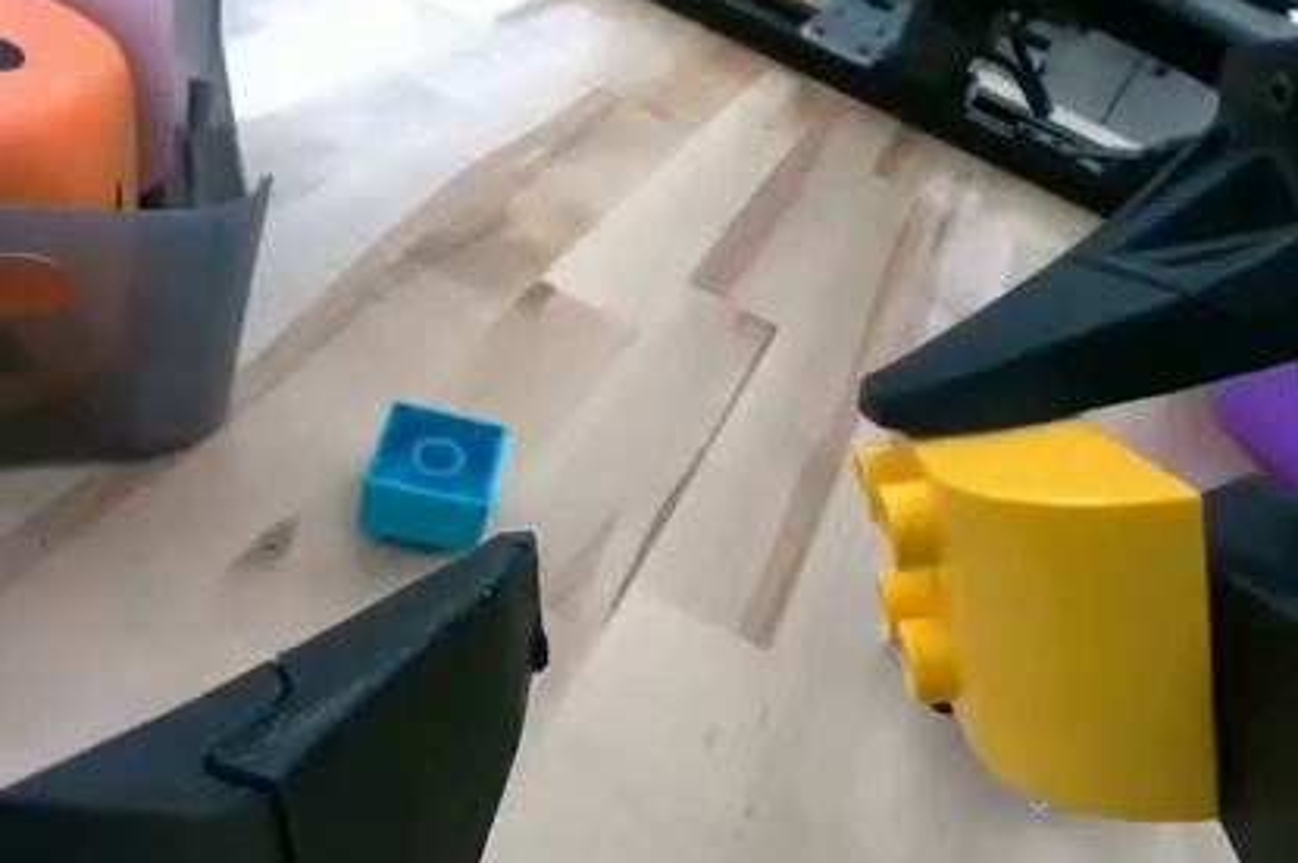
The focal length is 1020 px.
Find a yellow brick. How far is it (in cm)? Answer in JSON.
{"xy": [1064, 608], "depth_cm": 9.3}
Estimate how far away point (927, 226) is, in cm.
53.7
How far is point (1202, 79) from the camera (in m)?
1.008
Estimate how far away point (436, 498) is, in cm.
26.1
